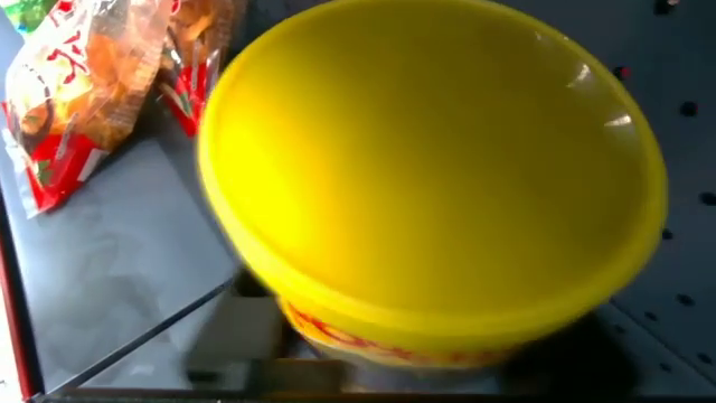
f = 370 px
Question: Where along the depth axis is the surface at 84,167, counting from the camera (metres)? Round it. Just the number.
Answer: 0.32

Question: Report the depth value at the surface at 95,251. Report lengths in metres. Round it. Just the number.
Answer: 0.29

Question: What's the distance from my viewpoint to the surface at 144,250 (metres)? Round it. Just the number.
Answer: 0.28

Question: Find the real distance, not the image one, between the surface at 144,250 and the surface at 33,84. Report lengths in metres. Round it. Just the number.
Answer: 0.16

